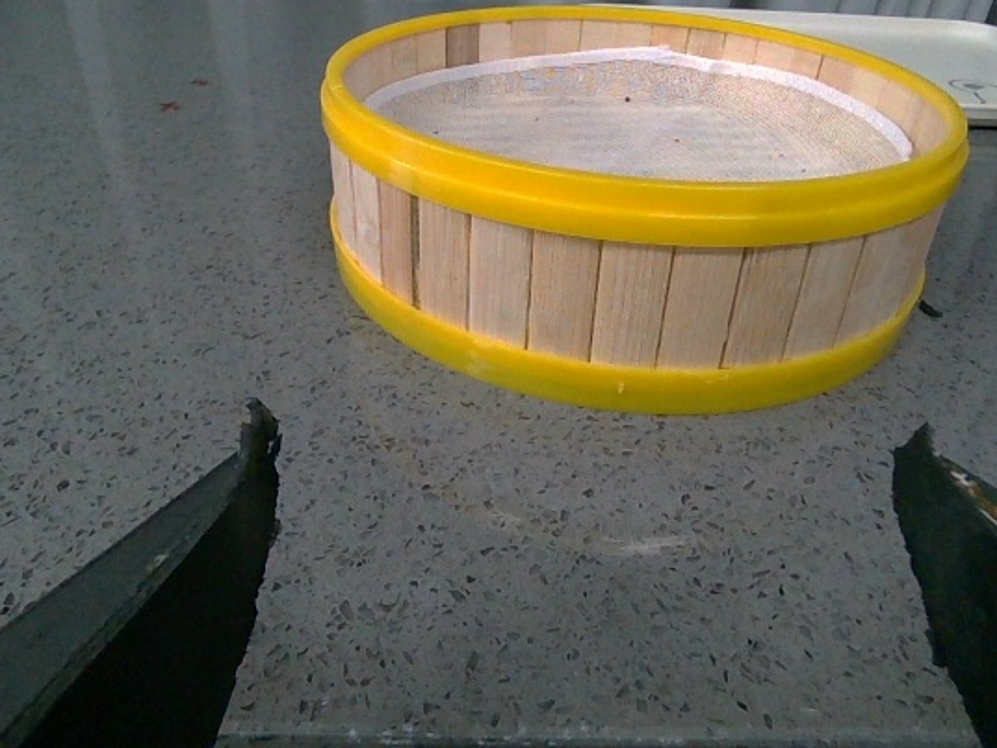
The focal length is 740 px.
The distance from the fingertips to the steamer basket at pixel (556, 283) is 0.091 m.
